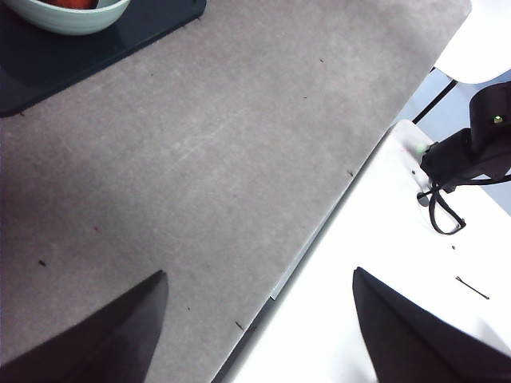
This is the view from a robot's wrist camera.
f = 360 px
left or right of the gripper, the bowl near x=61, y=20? left
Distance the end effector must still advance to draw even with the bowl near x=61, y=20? It's 21.6 cm.
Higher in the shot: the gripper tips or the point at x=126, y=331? The gripper tips are higher in the shot.
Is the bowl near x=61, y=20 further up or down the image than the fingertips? In the image, the bowl near x=61, y=20 appears further up.
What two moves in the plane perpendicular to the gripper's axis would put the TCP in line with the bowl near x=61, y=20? The gripper should go 16.2 cm left and 9.8 cm up.
